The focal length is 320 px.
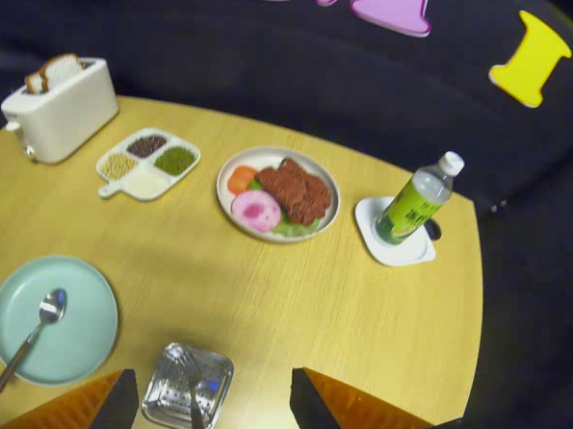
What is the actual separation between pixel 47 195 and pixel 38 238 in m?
0.100

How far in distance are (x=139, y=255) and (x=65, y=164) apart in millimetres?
281

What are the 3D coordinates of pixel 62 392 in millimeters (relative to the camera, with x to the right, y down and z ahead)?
(-273, 255, 259)

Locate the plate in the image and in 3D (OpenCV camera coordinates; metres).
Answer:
[54,318], at (-0.301, 0.152, 0.310)

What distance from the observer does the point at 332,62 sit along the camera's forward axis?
20.87 inches

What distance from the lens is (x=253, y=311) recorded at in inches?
15.41

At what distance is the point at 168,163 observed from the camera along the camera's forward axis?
0.508m

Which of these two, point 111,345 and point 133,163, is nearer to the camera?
point 111,345

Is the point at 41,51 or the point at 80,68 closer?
the point at 80,68

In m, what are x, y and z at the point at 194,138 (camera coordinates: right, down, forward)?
(-0.171, -0.174, 0.578)

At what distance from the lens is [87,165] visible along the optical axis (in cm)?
48.9

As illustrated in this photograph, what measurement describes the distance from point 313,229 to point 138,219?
0.267 metres

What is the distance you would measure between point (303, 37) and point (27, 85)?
50.7 cm

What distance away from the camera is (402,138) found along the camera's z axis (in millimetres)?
661

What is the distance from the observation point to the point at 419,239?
0.501 m

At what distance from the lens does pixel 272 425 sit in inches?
11.81

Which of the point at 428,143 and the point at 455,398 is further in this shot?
the point at 428,143

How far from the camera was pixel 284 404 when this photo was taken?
0.321 meters

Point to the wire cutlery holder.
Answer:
(188, 386)
